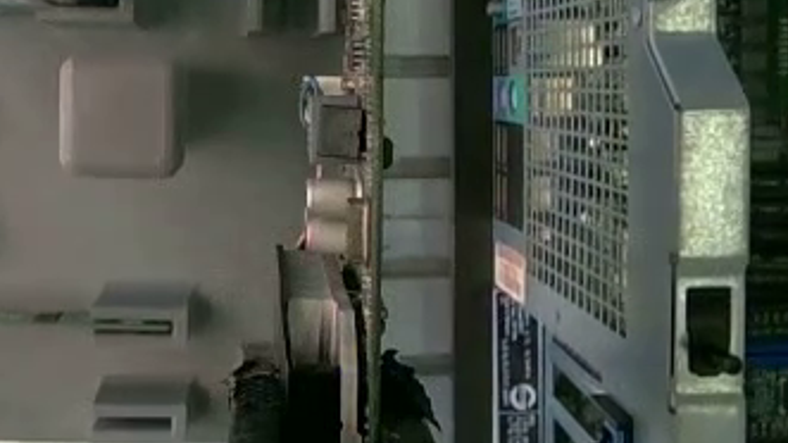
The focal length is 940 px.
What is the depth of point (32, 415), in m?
0.364
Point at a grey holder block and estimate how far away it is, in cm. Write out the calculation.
Location: (134, 410)
Opposite edges: (94, 409), (189, 409)
Size in the image = 189 − 94 = 95 px
True size ≈ 3.5 cm
Distance = focal length × true size / size in the image = 940 × 3.5 / 95 = 34.6 cm
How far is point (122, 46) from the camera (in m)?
0.360
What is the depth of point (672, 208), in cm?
20.5
